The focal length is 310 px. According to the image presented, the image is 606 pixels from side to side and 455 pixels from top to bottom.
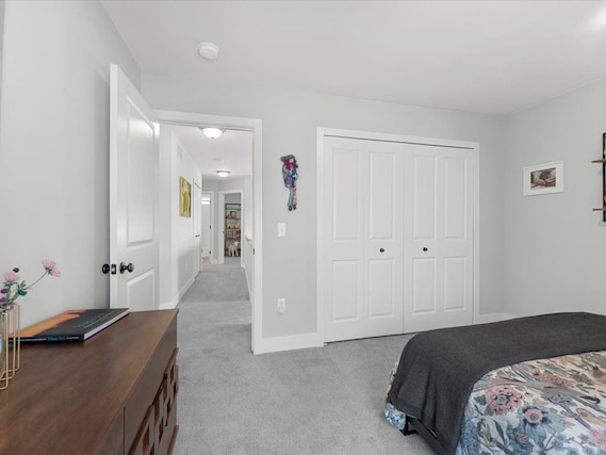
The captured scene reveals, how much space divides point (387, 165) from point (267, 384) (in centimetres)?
226

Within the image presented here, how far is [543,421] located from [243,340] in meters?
2.55

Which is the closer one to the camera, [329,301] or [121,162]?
[121,162]

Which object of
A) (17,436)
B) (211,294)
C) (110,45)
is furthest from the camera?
(211,294)

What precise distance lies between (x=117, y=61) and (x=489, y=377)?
272 cm

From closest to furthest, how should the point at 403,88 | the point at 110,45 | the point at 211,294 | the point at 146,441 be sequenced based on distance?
the point at 146,441, the point at 110,45, the point at 403,88, the point at 211,294

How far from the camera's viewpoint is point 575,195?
2752 mm

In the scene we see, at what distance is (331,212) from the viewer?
3012mm

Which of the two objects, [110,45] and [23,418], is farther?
[110,45]

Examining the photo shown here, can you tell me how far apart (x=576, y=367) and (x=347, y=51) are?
7.41 feet

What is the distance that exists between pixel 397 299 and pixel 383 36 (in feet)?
7.75

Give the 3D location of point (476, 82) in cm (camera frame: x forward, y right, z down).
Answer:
(269, 153, -127)

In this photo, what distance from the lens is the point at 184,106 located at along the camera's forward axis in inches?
106

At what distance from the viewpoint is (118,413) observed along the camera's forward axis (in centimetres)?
73

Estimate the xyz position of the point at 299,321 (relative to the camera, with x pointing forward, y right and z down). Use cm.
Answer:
(292, -2, 87)

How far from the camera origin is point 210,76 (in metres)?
2.65

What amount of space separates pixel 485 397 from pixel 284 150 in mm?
2335

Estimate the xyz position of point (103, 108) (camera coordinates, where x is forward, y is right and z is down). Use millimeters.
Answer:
(1883, -1156, -696)

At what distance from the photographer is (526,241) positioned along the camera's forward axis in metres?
3.25

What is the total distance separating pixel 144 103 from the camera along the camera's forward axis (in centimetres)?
217

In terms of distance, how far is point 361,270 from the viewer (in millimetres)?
3098

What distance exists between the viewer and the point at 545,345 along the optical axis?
147 centimetres

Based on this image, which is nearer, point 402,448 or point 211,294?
point 402,448
